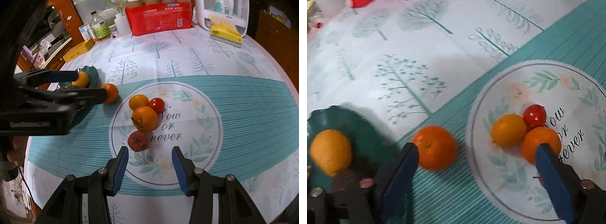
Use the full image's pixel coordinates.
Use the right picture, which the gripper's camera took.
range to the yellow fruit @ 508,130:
17.5 centimeters
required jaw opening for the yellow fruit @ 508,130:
3.3 centimeters
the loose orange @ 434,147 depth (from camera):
16.3 centimeters
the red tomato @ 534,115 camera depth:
18.4 centimeters
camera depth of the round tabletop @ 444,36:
26.8 centimeters
